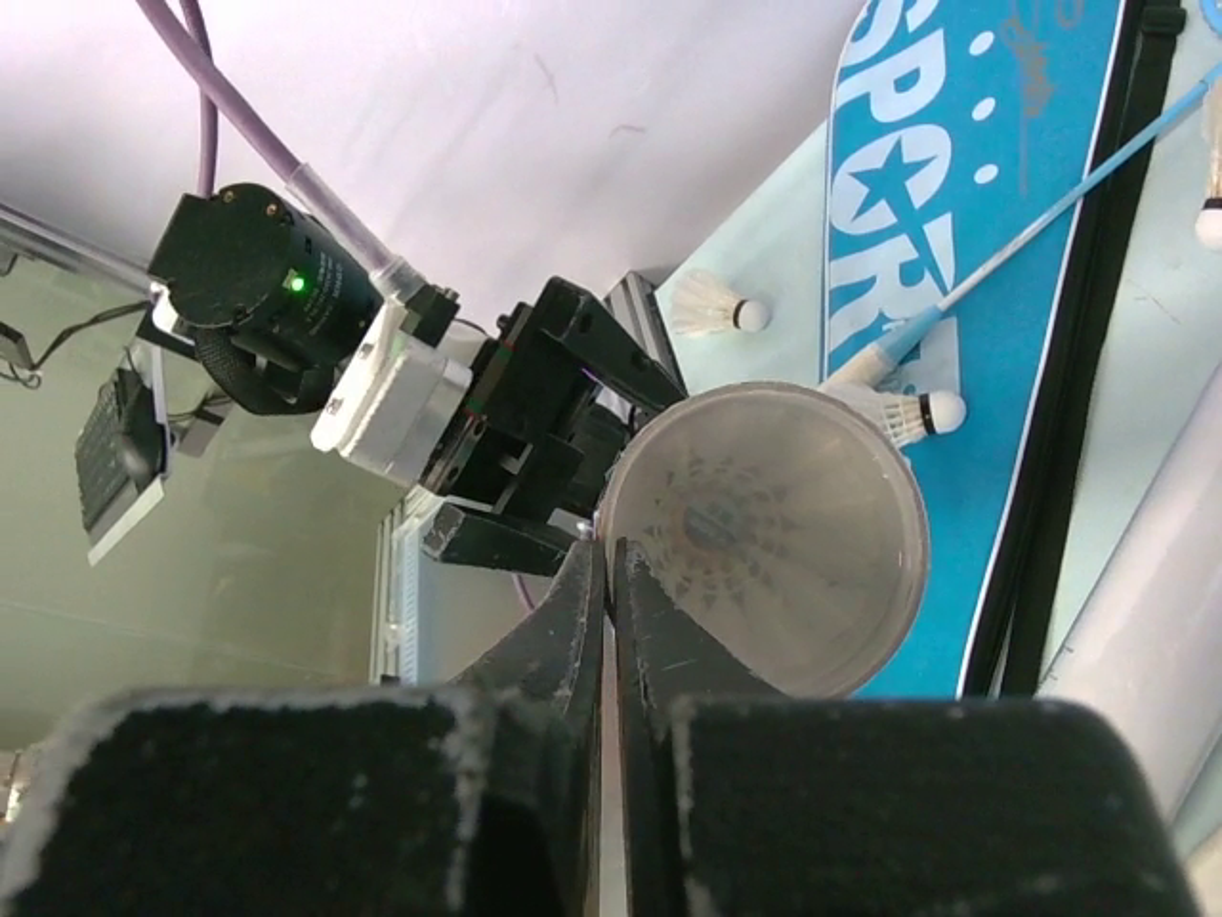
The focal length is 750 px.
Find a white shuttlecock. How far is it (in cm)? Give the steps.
Pixel: (707, 306)
Endpoints: (720, 279), (720, 331)
Span in the image = 331 - 279 = 52 px
Real span ≈ 5.1 cm
Distance from the camera = focal length * real span / span in the image = 750 * 5.1 / 52 = 73.6 cm
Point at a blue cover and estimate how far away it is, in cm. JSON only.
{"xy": [969, 100], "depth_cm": 55.8}
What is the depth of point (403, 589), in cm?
102.3
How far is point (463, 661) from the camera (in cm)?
84.2
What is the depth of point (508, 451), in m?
0.296
